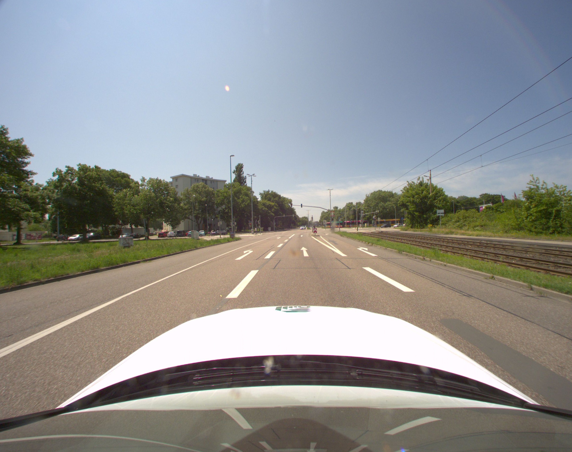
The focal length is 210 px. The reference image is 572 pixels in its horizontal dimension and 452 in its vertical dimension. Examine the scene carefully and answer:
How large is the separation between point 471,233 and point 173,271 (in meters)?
33.3

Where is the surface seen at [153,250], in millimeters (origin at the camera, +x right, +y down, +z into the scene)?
(-9738, 1819, 15233)

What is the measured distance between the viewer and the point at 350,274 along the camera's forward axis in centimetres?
684

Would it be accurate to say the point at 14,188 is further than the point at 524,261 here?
Yes

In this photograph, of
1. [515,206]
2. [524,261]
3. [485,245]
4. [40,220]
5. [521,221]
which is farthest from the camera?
[40,220]

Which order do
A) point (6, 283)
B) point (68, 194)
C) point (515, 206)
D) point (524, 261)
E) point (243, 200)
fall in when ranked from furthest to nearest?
point (243, 200)
point (68, 194)
point (515, 206)
point (524, 261)
point (6, 283)

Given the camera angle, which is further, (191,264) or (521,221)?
(521,221)

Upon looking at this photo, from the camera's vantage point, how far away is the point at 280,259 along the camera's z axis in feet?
32.4

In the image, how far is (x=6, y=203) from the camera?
92.8 ft

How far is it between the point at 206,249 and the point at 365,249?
12431 millimetres

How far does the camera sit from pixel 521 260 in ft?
30.1

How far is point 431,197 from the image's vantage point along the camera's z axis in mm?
39105

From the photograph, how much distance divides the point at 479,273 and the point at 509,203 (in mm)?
29640

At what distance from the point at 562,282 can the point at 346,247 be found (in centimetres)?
1114

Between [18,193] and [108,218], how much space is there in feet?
50.1

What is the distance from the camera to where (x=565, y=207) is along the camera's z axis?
17766mm

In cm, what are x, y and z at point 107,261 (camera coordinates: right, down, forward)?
(-866, 170, 1013)

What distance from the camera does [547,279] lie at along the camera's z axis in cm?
531

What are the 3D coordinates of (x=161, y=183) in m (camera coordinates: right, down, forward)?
(-24.10, -7.58, 40.05)

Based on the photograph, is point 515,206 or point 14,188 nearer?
point 515,206

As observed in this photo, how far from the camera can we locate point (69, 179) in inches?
1459

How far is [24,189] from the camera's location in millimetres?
35838

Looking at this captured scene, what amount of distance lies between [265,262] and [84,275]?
7300 mm
